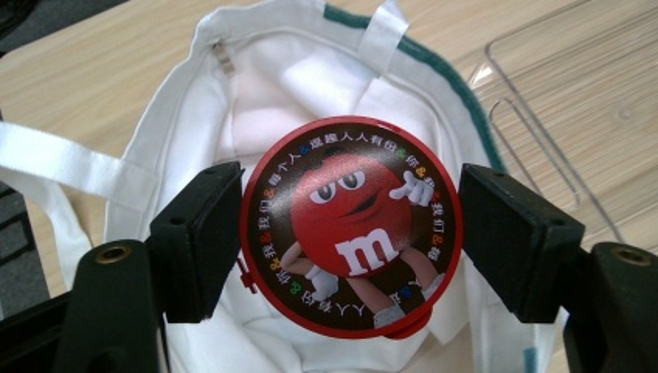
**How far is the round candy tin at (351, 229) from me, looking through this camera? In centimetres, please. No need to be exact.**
9

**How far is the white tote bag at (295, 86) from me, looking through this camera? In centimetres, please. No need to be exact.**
26

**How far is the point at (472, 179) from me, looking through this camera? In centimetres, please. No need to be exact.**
10

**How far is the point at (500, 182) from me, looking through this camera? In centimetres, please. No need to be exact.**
9

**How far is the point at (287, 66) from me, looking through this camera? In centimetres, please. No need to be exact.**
26

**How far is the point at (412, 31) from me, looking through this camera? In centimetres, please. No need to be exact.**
32

